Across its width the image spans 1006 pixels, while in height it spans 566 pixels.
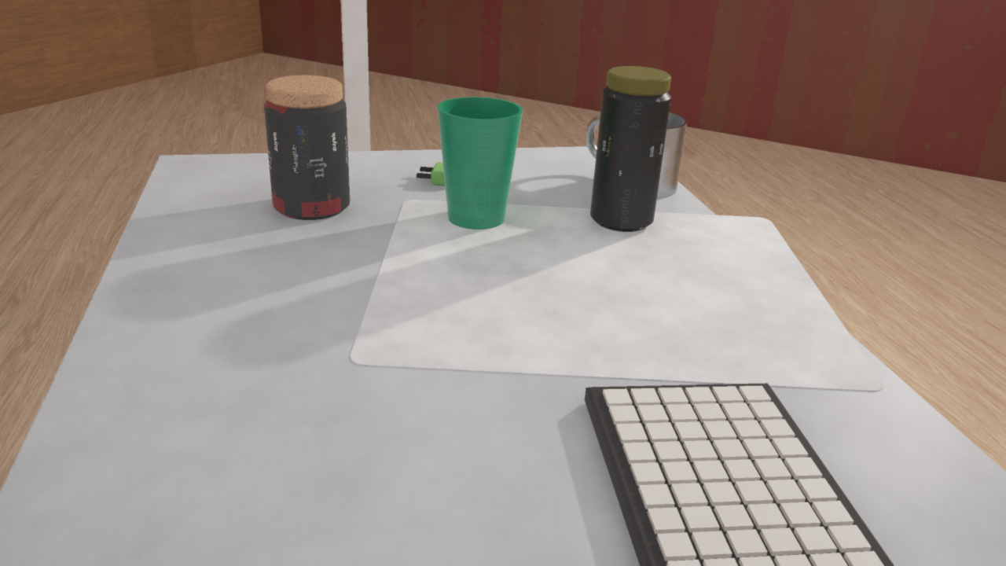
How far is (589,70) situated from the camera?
385.6cm

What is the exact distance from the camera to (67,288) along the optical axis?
6.992 ft

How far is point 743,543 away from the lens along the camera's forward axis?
43.0cm

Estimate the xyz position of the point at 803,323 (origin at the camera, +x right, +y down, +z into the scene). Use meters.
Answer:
(0.248, 0.033, 0.679)

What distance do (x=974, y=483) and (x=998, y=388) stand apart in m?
1.651

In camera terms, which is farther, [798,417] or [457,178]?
[457,178]

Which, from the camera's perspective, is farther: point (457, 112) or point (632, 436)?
point (457, 112)

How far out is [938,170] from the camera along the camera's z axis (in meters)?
3.345

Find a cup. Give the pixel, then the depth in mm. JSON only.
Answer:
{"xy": [478, 158], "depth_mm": 778}

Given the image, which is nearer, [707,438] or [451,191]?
[707,438]

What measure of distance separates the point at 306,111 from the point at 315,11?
3964mm

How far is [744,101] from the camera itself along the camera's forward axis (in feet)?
11.772

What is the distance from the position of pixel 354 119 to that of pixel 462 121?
2370 mm

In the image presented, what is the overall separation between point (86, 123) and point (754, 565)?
3.561 m

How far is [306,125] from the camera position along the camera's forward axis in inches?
30.45

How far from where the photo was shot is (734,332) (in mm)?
660

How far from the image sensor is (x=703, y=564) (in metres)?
0.420

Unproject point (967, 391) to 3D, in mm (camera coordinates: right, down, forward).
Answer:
(1069, 249, 1898)
